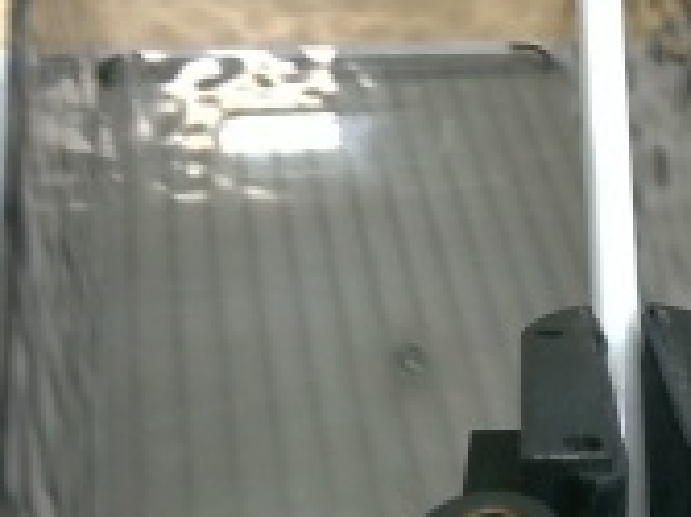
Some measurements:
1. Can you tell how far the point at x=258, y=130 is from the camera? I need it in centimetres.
About 28.9 centimetres.
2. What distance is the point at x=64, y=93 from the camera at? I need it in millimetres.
That's 235 millimetres.
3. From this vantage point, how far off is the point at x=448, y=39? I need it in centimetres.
About 31.8 centimetres.
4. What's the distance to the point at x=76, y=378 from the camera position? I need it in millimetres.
It's about 203 millimetres away.
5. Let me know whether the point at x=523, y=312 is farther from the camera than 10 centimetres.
yes
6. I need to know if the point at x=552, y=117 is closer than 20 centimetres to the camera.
no
